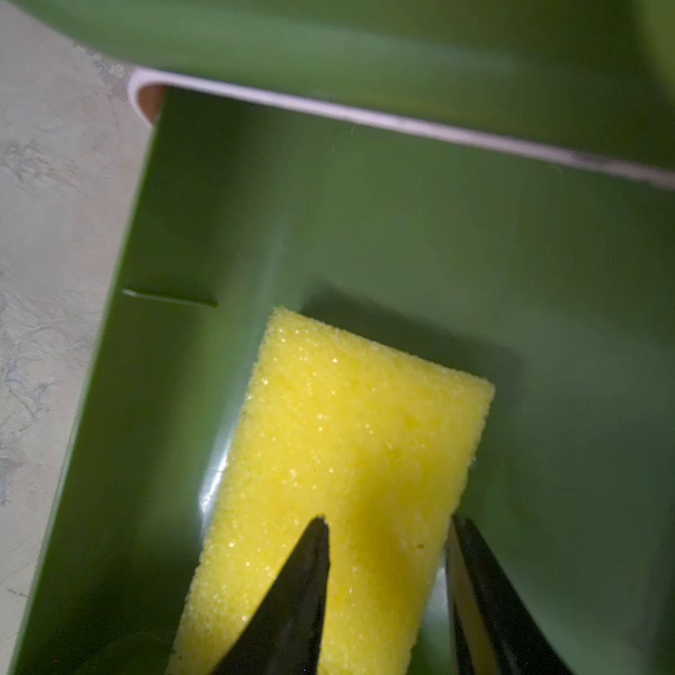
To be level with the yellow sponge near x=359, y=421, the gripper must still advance 1.0 inches.
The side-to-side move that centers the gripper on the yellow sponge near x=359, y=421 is 0.4 inches to the left.
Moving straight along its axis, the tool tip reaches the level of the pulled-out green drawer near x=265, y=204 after 2.8 inches.
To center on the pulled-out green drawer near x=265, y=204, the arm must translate left.
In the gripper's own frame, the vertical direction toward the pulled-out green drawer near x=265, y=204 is up.
